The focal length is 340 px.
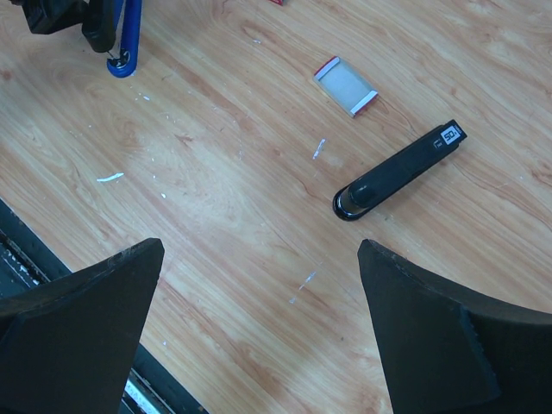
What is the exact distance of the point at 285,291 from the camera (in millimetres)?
363

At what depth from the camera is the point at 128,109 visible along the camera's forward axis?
412 mm

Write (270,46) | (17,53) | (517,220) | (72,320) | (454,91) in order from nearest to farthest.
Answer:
(72,320), (517,220), (454,91), (270,46), (17,53)

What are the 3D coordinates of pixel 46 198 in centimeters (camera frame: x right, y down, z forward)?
(-27.7, -0.7, 40.4)

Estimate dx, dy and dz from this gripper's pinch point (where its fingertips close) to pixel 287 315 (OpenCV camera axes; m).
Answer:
(0.022, 0.099, 0.210)

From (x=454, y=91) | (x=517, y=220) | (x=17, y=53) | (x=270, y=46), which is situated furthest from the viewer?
(x=17, y=53)

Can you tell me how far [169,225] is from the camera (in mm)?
385

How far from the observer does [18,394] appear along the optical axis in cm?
7.0

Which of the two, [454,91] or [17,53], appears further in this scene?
[17,53]

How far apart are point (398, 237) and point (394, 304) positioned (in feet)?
0.881

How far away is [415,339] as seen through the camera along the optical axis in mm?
94

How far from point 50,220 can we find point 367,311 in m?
0.382

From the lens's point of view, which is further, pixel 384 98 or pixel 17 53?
pixel 17 53

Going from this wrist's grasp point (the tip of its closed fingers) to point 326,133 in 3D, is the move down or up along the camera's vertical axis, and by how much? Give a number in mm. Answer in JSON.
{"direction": "up", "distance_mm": 101}

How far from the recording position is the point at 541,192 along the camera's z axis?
0.354 m

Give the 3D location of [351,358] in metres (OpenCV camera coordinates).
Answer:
(0.081, 0.160, 0.347)

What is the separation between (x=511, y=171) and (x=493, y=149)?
0.030 meters

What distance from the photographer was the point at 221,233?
0.378 meters

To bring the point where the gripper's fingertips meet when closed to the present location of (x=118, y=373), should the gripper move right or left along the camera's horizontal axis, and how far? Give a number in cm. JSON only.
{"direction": "left", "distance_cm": 4.5}

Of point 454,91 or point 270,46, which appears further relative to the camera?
point 270,46

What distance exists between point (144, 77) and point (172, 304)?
0.279 m

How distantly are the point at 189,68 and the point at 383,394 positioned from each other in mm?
428

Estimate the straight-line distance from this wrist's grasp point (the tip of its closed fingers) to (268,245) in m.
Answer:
0.224

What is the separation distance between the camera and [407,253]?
1.172ft

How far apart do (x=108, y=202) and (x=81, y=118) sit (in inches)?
4.54

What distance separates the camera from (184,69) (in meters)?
0.413

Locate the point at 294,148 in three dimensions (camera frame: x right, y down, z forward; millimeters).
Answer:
(24, -64, 385)
